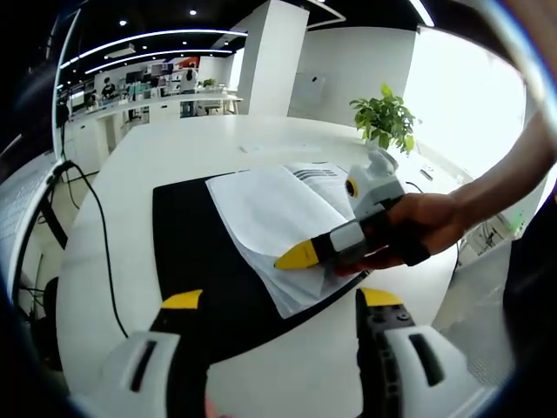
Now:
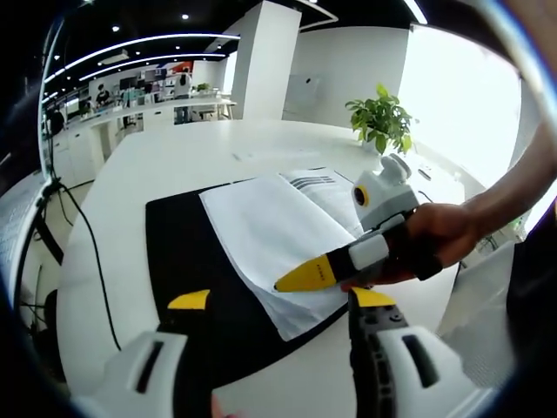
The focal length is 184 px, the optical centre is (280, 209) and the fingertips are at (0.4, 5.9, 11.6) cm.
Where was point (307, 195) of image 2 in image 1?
[309, 185]
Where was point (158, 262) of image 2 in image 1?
[164, 243]
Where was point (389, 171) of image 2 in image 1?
[376, 164]
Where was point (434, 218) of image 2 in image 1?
[417, 206]
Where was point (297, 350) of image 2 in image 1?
[296, 327]
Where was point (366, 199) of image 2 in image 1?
[355, 190]
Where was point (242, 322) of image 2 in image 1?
[243, 298]
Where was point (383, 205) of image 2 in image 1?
[369, 195]
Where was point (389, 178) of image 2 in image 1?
[376, 171]
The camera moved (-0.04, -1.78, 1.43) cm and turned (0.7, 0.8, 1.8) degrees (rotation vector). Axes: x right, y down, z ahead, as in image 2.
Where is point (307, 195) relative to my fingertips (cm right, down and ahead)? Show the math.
In image 1: (309, 185)
Lens distortion: small
With the camera's turn undone = (309, 185) rotated by (-0.7, -0.8, -1.8) degrees = (306, 186)
Parallax in y = 186 - 195 = -9 px, too small to triangulate
Depth ≈ 36.6 cm
Right of the camera = (x - centre x) · depth / focal length = (307 - 280) · 36.6 / 184 = 5.4 cm
Down from the camera = (y - centre y) · depth / focal length = (195 - 209) · 36.6 / 184 = -2.8 cm
From the fingertips = (right, down, depth) - fingertips = (5.4, -2.8, 36.6) - (0.4, 5.9, 11.6) = (5.0, -8.7, 25.0) cm
Between the fingers? no
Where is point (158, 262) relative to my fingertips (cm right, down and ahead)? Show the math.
In image 1: (164, 243)
Lens distortion: too large to triangulate
Depth ≈ 19.7 cm
Right of the camera ≈ -16.2 cm
Down from the camera ≈ 7.1 cm
From the fingertips = (right, down, depth) - fingertips = (-16.2, 7.1, 19.7) - (0.4, 5.9, 11.6) = (-16.6, 1.2, 8.1) cm
Between the fingers? no
